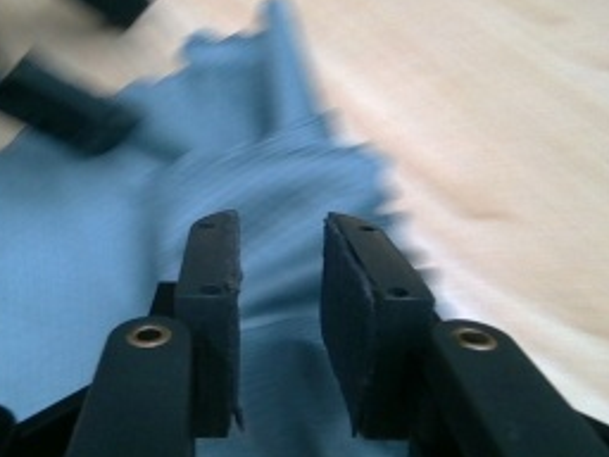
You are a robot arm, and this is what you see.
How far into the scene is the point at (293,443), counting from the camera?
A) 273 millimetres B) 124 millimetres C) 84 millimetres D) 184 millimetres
B) 124 millimetres
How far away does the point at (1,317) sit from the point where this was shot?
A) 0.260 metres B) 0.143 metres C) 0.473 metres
B) 0.143 metres
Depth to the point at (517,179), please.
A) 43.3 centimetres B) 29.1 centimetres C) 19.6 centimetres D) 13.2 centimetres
C) 19.6 centimetres
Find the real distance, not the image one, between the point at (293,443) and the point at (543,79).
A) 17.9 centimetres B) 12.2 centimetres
A) 17.9 centimetres
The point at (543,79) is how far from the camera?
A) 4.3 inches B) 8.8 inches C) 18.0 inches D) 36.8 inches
B) 8.8 inches
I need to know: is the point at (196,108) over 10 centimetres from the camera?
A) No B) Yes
B) Yes
